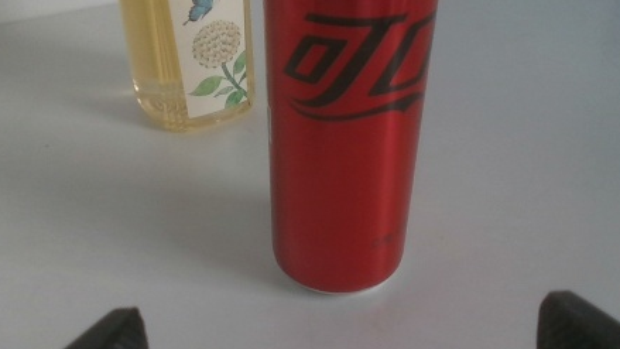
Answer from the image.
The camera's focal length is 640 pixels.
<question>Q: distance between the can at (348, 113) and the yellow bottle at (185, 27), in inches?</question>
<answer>5.7</answer>
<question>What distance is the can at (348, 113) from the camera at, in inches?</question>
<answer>8.1</answer>
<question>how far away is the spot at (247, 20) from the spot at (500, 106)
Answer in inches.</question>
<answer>6.4</answer>
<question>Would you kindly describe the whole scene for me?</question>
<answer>A red can with dark lettering stands upright on a plain, pale grey surface, with its top out of view. Behind it to the left is a bottle of pale yellow liquid with a label showing a flower, leaves and a blue butterfly. Two dark gripper tips are visible at the lower corners of the photo.</answer>
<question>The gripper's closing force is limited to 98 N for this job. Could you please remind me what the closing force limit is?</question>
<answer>The closing force limit is 98 N.</answer>
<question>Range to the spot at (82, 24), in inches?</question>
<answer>18.9</answer>
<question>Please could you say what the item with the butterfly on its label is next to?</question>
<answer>The bottle with the butterfly label is next to the red can.</answer>
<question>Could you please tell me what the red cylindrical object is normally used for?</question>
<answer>Holding a drink</answer>
